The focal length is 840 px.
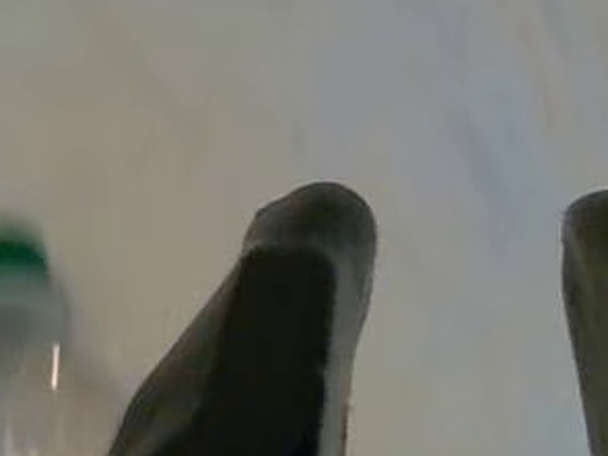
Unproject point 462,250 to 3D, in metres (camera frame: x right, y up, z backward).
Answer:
(0.046, -0.007, -0.241)

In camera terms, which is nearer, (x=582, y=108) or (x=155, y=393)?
(x=155, y=393)

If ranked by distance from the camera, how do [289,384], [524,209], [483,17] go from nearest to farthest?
[289,384] → [524,209] → [483,17]

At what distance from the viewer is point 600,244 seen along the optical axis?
8.6 cm

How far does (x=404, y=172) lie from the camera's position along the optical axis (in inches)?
10.19

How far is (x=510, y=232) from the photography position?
0.245m

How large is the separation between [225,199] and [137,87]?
0.185 ft

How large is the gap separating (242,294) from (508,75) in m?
0.231

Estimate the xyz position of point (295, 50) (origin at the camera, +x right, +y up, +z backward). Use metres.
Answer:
(-0.003, 0.062, -0.291)

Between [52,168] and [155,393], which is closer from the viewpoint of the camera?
[155,393]

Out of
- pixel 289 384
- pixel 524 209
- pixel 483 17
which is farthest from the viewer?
pixel 483 17

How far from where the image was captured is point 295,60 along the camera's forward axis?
0.288 m

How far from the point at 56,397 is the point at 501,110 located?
16.1cm

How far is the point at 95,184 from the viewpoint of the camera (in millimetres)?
256

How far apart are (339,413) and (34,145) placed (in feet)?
0.713

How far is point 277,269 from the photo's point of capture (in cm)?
7.5

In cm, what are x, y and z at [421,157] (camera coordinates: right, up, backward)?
(3.7, 2.2, -26.2)

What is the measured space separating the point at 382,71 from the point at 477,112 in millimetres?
36

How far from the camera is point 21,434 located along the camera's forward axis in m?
0.184

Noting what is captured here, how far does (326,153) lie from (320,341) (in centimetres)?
19.9

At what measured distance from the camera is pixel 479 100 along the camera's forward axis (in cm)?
27.6

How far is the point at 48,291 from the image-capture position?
0.219 m

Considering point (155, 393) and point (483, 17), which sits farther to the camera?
point (483, 17)
